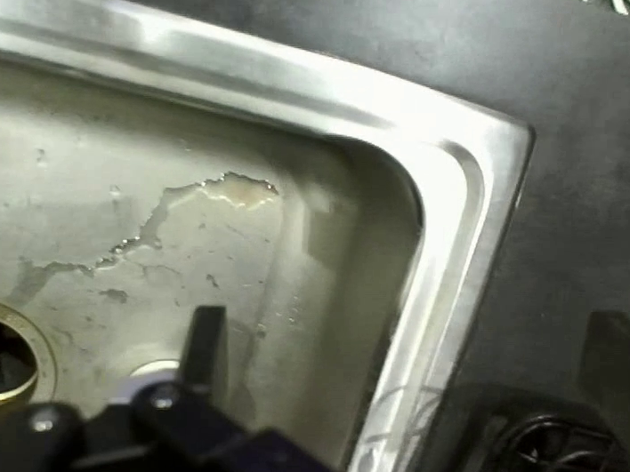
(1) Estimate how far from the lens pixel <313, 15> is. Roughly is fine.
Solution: 30 cm
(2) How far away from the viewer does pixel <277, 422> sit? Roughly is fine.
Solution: 49 cm
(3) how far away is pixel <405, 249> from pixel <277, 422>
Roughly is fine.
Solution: 21 cm
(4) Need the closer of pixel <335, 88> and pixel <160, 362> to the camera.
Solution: pixel <335, 88>
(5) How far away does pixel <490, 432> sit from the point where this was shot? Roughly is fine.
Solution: 34 cm
